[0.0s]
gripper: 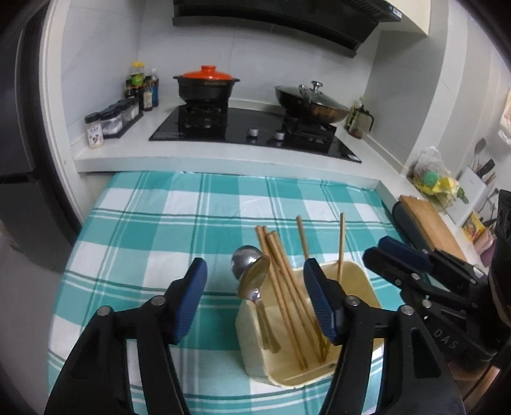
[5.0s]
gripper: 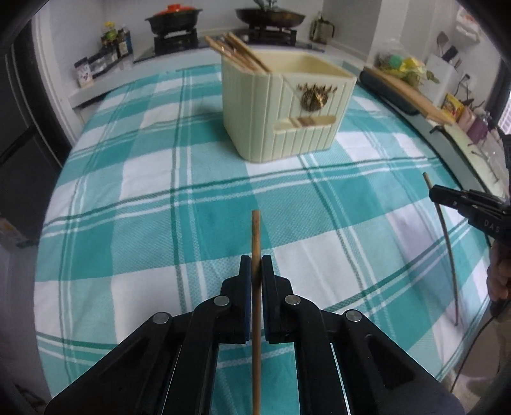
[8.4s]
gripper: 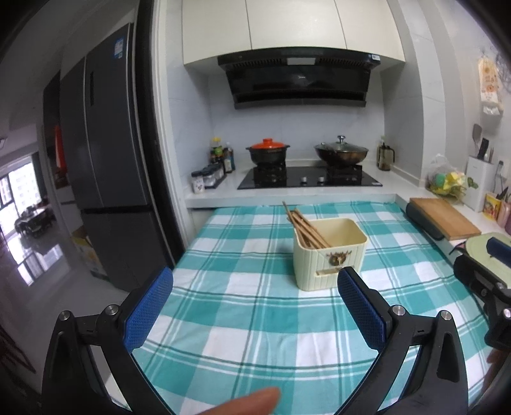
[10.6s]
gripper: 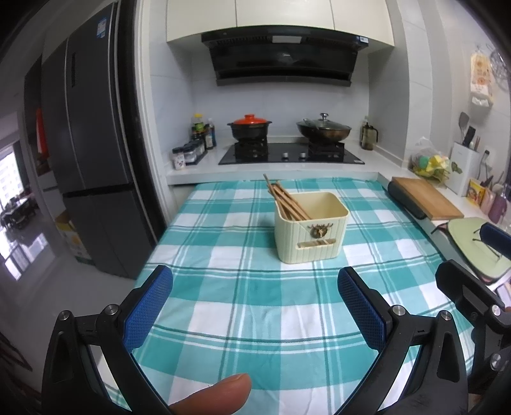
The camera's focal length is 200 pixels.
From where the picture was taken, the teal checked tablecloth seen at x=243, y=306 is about 35.8 centimeters away.
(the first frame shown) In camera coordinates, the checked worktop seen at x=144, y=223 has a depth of 36.5 centimeters.
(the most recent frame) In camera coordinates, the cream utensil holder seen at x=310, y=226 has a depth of 39.3 centimeters.
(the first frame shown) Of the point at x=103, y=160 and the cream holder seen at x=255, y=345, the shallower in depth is the cream holder seen at x=255, y=345.
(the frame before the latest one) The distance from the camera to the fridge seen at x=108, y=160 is 83.1 centimeters.
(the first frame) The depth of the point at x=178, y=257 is 32.8 centimeters.
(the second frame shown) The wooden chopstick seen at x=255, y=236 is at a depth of 13.3 centimeters.
